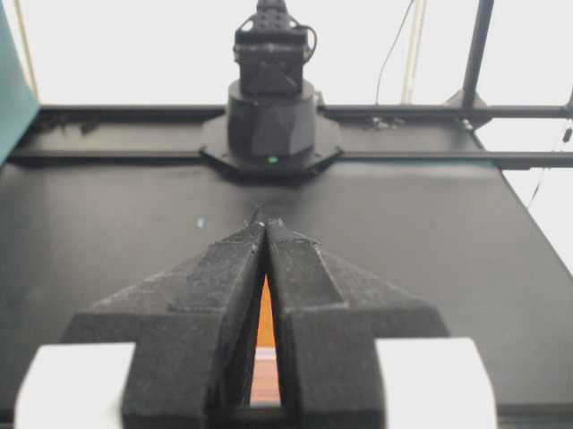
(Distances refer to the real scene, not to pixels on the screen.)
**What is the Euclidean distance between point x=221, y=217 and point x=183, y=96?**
About 45.9 centimetres apart.

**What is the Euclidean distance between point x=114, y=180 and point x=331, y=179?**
About 26.8 centimetres apart.

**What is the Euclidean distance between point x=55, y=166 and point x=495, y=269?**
About 54.0 centimetres apart.

